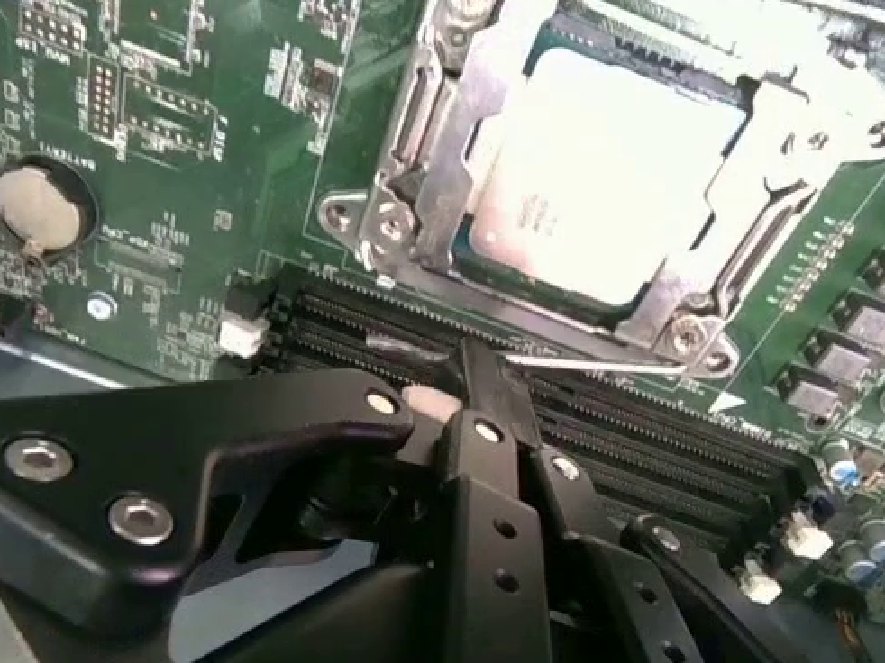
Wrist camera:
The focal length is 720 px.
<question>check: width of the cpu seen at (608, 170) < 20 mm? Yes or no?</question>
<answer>No</answer>
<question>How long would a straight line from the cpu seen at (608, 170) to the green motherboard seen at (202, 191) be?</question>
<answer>The distance is about 90 mm.</answer>
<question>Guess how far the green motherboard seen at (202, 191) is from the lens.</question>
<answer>Depth: 163 mm.</answer>
